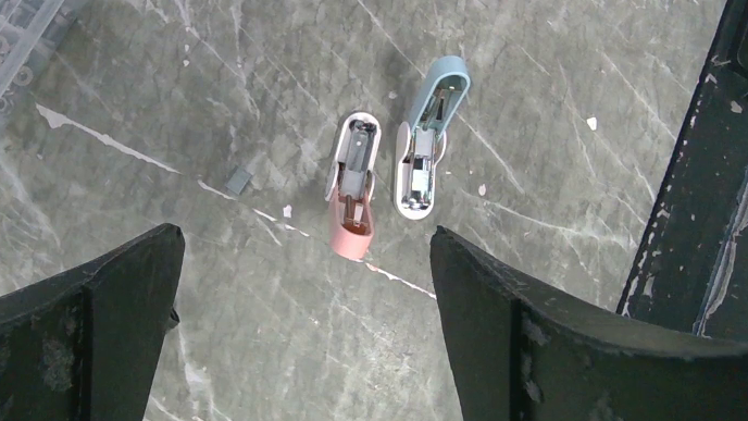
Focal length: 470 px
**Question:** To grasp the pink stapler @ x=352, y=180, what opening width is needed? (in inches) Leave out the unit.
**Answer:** 1.2

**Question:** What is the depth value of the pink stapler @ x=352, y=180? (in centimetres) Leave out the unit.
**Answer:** 31.1

